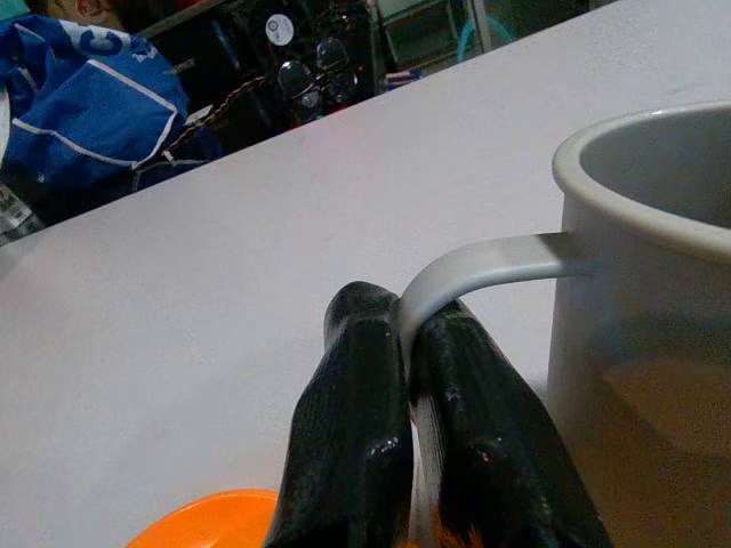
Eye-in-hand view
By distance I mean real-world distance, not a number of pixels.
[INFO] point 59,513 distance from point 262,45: 30.5 inches
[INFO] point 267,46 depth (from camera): 31.4 inches
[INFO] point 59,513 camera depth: 8.5 inches
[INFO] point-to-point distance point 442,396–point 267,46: 33.6 inches
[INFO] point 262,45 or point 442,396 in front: Point 442,396
